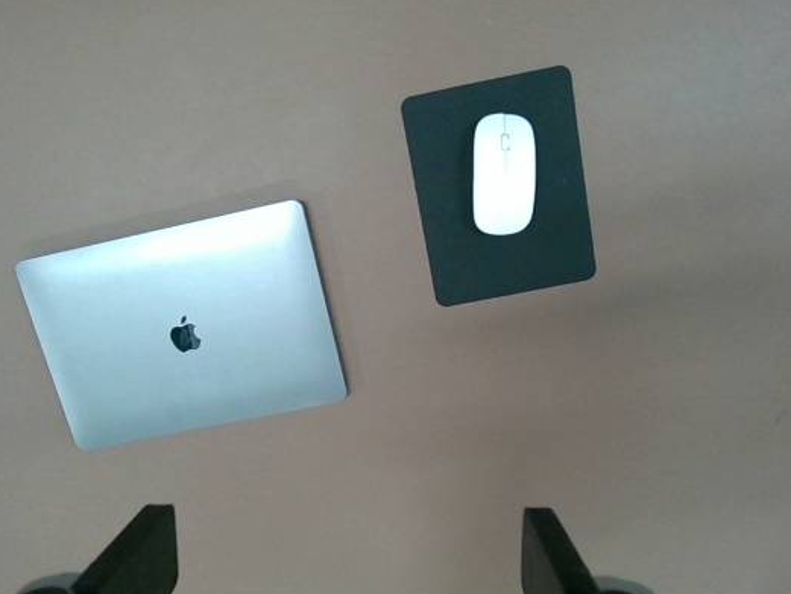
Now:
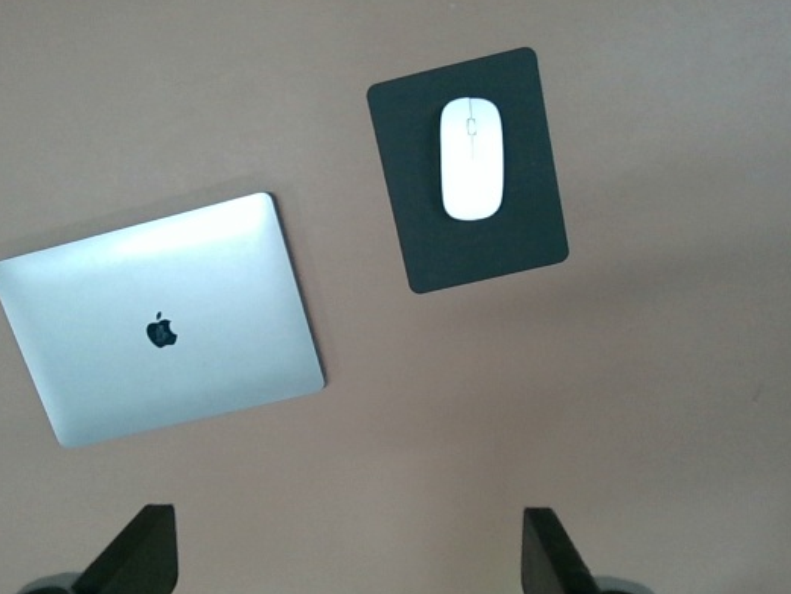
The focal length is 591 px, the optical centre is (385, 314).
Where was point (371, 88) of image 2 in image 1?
[405, 101]
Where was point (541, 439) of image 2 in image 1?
[561, 456]
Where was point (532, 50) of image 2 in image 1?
[566, 69]
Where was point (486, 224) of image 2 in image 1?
[515, 239]
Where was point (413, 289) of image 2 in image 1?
[439, 301]
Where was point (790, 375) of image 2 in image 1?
out of view
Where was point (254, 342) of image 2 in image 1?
[278, 349]
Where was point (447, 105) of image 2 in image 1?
[481, 120]
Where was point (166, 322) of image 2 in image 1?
[190, 327]
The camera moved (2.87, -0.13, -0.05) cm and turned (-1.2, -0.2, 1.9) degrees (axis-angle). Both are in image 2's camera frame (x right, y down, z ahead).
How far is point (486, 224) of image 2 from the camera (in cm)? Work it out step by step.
Same point in image 1: (515, 239)
Lens distortion: small
Without the rotation = (515, 239) rotated by (1.2, 0.2, -1.9) degrees = (515, 222)
Parallax in x = 515 − 486 = 29 px
Pixels from centre = 515 − 385 = 130 px
Depth = (focal length × move right − pixels from centre × move ahead) / parallax = (591 × 2.87 − 130 × (-0.05)) / 29 = (1696.17 − (-6.5)) / 29 = 1702.67 / 29 = 58.7 cm
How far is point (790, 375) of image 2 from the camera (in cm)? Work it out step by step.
Same point in image 1: out of view, so can't triangulate
Depth ≈ 62.0 cm
